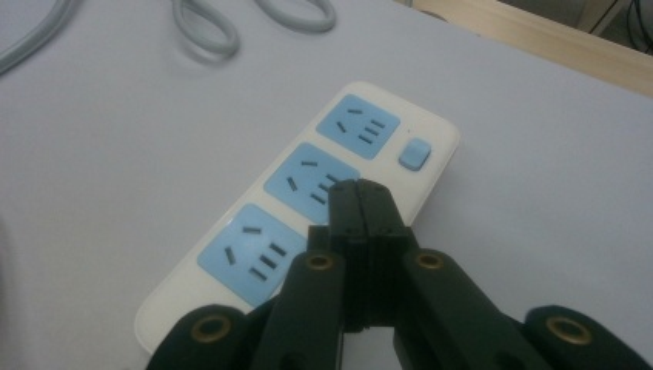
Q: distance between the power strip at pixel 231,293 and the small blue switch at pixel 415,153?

Approx. 10.4 cm

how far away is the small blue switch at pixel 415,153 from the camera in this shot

Approx. 16.3 cm

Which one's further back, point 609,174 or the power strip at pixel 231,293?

Point 609,174

